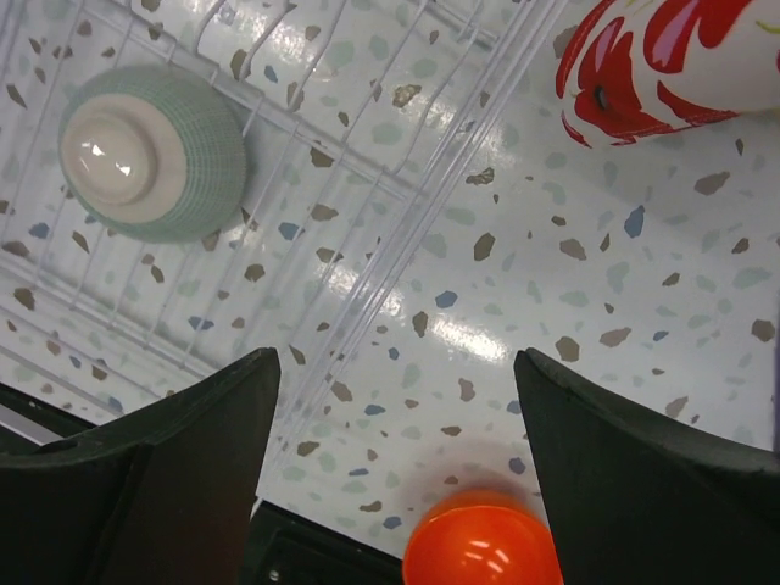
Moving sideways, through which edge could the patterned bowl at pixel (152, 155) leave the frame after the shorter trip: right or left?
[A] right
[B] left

B

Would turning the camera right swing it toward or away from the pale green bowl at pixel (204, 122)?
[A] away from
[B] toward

A

